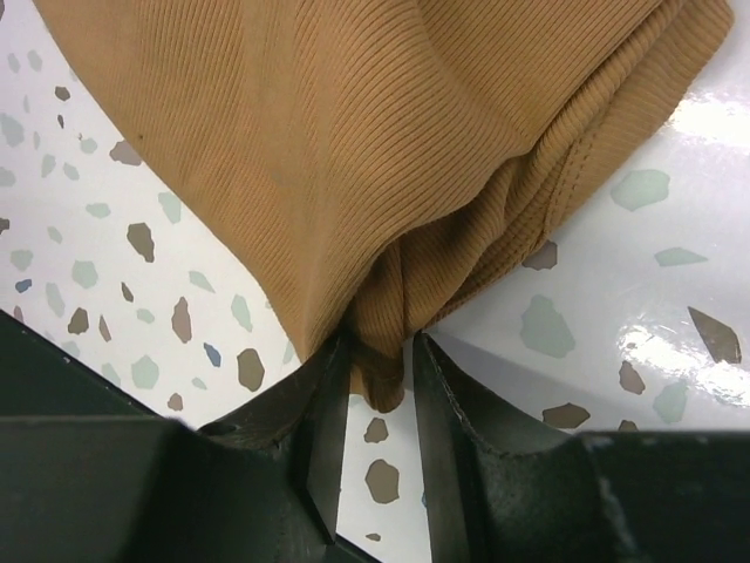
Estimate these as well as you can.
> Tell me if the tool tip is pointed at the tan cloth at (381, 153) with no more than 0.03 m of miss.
No
